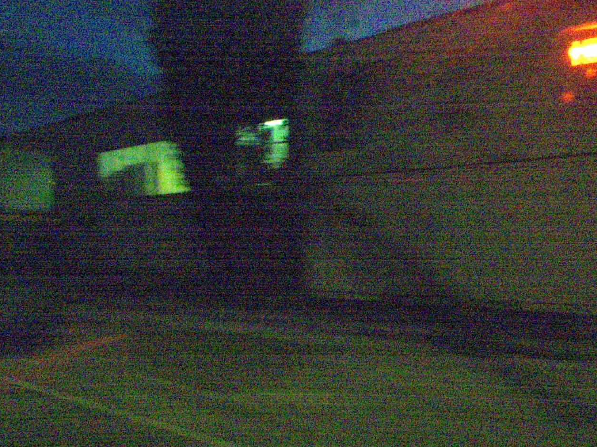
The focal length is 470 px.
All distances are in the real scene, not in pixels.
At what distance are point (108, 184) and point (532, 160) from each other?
20362mm

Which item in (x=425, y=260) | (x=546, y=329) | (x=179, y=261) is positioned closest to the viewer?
(x=546, y=329)

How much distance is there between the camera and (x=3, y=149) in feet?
63.2

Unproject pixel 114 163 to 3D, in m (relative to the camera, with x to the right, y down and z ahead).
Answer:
(-8.91, -2.80, 22.19)

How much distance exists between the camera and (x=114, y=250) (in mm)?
21955

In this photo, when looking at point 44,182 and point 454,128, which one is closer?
point 454,128

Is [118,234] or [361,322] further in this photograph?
[118,234]

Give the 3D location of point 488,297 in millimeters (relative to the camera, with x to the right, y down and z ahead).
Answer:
(3472, 1313, 8778)

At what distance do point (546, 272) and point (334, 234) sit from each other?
13.4 ft

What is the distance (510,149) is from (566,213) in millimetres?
1411

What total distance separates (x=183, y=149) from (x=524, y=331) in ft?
39.9

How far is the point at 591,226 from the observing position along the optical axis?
8.08 m

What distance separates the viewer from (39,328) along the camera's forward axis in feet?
27.5

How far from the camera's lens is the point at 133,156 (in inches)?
848

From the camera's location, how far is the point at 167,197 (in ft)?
65.9

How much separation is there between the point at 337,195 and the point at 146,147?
14400 mm

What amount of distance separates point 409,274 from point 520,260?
2.00 metres

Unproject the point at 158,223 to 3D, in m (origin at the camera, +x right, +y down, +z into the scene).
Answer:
(-6.22, 0.00, 20.37)

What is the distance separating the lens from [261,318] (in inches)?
362

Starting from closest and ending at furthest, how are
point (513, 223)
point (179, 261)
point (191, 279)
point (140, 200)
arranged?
point (513, 223), point (191, 279), point (179, 261), point (140, 200)

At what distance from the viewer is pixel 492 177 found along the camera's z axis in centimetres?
882

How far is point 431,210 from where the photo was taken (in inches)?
367

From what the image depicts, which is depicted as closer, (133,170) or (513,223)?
(513,223)
